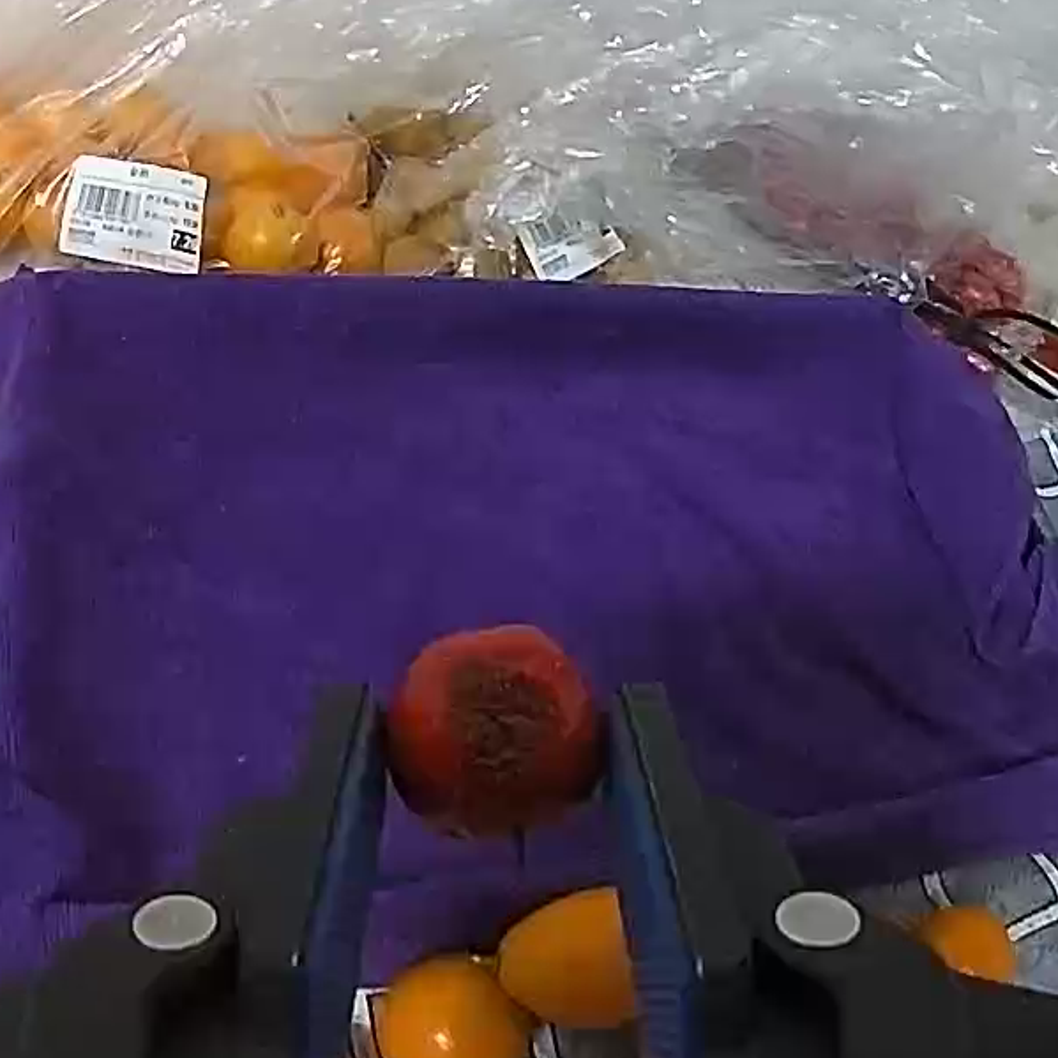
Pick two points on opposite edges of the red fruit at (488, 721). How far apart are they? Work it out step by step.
Real span ≈ 2.2 cm
Edge pixels: (466, 633), (515, 831)
Span in the image = √((515 − 466)² + (831 − 633)²) = 204 px
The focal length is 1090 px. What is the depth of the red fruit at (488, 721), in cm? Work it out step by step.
Depth = focal length × real span ÷ span in the image = 1090 × 2.2 ÷ 204 = 11.8 cm
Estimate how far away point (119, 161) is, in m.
0.366
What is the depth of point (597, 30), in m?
0.377
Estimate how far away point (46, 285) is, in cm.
31.8
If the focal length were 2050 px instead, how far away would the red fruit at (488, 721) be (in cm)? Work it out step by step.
Depth = focal length × real span ÷ span in the image = 2050 × 2.2 ÷ 204 = 22.1 cm
